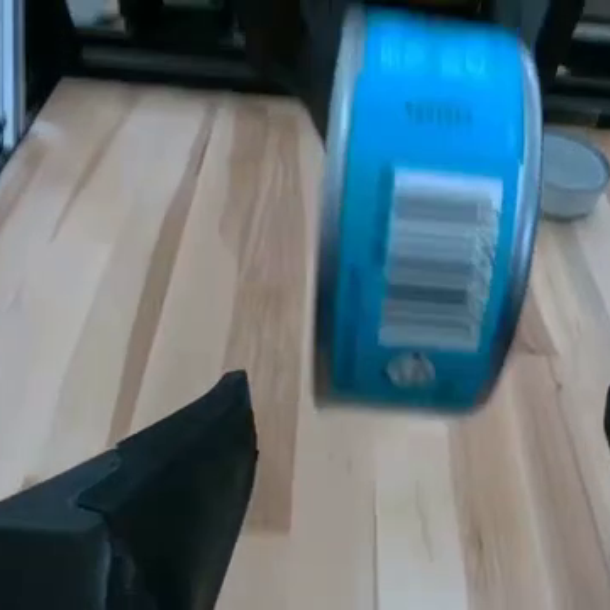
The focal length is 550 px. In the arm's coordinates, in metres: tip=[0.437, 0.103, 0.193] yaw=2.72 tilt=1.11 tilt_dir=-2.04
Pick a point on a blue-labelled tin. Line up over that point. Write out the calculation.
Blue-labelled tin: at (436, 116)
Where the gripper would land: (442, 402)
Offset right in the picture ≈ -0.007 m
Offset up in the picture ≈ 0.030 m
Picture right, in the arm's axes = (cos(yaw), sin(yaw)) = (cos(2.72), sin(2.72)) = (-0.912, 0.409)
Picture up, in the arm's axes = (-sin(yaw), cos(yaw)) = (-0.409, -0.912)
Move = offset right * picture right + offset up * picture up = -0.007 * (-0.912, 0.409) + 0.030 * (-0.409, -0.912) = (-0.006, -0.030) m
Target = tip + move = (0.437, 0.103) + (-0.006, -0.030) = (0.431, 0.073) m
Length of the move = sqrt((-0.006)^2 + (-0.030)^2) = 0.031 m
Already lined up (within 0.02 m)? 0.031 >= 0.02, so no
